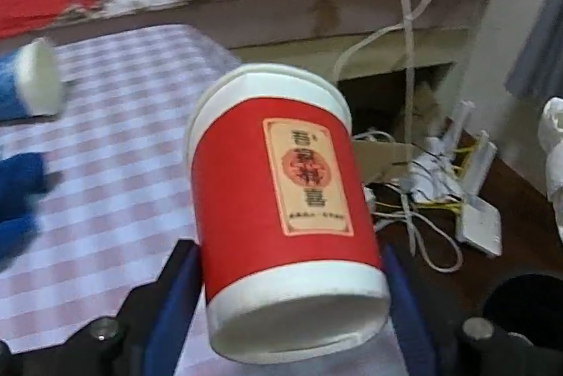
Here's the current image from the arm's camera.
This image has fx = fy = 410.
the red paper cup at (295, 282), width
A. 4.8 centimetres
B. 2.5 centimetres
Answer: A
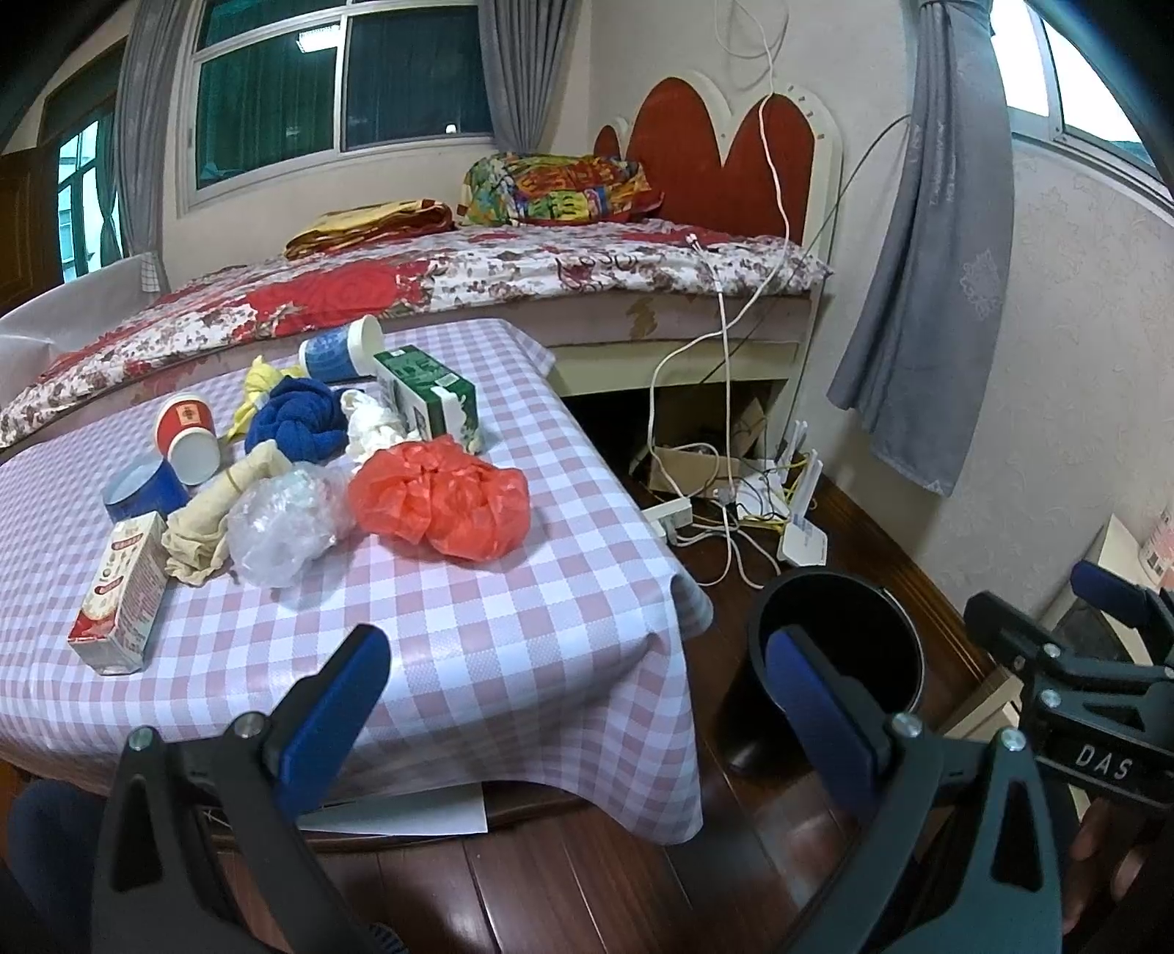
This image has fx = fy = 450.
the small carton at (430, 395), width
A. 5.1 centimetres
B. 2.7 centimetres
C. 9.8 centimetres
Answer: A
